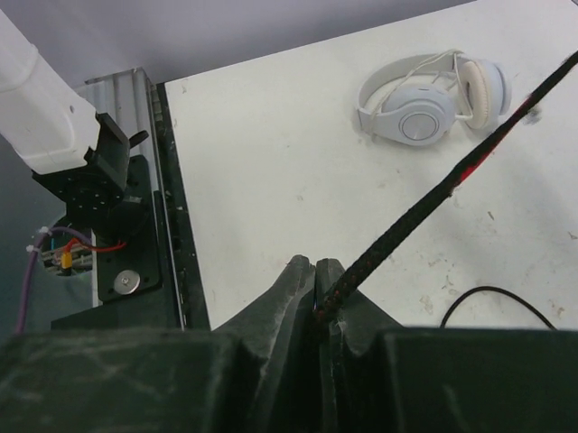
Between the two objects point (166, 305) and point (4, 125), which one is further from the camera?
point (166, 305)

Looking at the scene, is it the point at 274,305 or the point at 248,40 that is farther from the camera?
the point at 248,40

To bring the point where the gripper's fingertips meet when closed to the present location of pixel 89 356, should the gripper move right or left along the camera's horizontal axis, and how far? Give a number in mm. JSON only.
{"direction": "left", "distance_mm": 27}

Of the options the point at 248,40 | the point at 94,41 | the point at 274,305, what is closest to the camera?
the point at 274,305

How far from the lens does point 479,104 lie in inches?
18.51

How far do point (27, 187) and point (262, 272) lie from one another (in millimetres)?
355

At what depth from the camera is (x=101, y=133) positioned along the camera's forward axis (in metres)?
0.393

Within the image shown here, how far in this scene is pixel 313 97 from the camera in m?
0.585

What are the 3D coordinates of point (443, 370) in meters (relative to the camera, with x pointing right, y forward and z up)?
(0.013, 0.031, -0.013)

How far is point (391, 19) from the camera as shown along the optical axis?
26.92 inches

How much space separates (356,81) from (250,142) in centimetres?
19.0

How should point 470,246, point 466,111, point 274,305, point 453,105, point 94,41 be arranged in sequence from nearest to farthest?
point 274,305 → point 470,246 → point 453,105 → point 466,111 → point 94,41

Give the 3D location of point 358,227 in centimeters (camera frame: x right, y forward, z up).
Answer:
(8.3, 46.6, -1.4)

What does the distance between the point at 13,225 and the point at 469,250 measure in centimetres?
56.6

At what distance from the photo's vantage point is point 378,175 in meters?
0.499

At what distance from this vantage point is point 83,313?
0.450 metres

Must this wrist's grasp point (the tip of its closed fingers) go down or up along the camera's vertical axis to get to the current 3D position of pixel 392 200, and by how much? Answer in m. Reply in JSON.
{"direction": "up", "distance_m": 0.037}

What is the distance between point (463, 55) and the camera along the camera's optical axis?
533mm

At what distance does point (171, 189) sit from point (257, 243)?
0.148 metres

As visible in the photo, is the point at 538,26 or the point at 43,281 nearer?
the point at 43,281

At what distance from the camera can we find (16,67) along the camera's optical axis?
0.984 ft

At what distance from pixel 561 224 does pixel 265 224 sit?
0.352 m

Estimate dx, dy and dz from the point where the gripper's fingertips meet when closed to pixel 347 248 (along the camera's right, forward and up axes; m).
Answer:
(0.059, 0.304, -0.019)

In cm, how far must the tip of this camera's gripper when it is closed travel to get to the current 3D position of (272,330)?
7.2

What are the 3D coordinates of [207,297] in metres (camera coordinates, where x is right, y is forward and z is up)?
(-0.090, 0.446, -0.090)

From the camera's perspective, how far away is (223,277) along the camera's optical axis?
0.456m

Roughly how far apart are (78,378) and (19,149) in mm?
384
